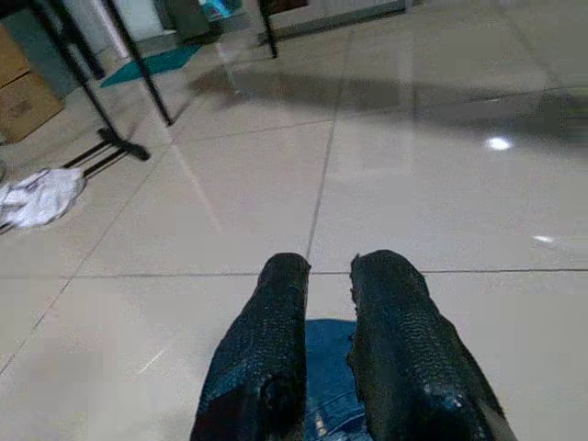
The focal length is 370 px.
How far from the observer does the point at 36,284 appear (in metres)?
0.882

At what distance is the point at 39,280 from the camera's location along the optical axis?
0.891 meters

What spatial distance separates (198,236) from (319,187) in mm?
303

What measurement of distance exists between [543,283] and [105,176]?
1197mm

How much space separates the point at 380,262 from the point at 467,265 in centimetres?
62.0

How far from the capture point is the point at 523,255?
0.624 m

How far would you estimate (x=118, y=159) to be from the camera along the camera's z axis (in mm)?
1262

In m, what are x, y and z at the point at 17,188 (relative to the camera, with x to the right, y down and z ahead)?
(-0.904, -0.092, 1.197)

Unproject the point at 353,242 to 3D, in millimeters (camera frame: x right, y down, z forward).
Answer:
(114, 50, 744)

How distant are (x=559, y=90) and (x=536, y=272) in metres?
0.587

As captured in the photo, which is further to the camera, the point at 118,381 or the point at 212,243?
the point at 212,243

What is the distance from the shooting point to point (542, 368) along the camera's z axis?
19.49 inches

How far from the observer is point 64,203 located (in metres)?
1.109

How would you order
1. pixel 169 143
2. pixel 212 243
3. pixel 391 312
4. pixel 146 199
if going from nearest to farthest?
1. pixel 391 312
2. pixel 212 243
3. pixel 146 199
4. pixel 169 143

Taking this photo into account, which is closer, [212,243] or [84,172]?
[212,243]

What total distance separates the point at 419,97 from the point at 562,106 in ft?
1.118

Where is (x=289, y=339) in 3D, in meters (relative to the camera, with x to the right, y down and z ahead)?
(-0.001, 0.021, 0.063)

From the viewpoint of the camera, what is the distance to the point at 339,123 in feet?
3.485

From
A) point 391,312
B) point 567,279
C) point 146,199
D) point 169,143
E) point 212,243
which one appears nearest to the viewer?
point 391,312

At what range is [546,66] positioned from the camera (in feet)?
3.320

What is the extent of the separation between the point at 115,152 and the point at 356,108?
33.27 inches

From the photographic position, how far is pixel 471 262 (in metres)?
0.637

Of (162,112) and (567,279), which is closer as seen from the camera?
(567,279)
